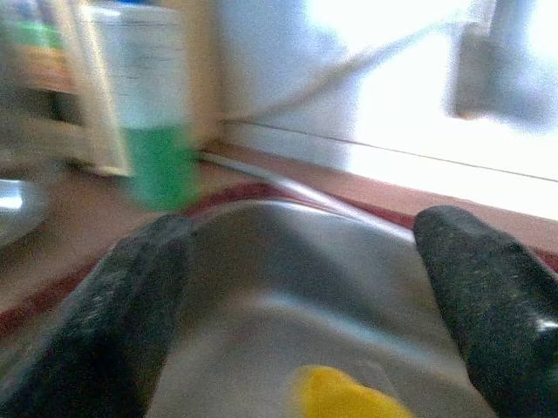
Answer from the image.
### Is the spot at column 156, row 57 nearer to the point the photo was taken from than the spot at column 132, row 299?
No.

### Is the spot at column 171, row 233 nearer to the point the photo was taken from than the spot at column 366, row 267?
Yes.

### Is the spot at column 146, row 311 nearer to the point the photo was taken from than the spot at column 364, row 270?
Yes.

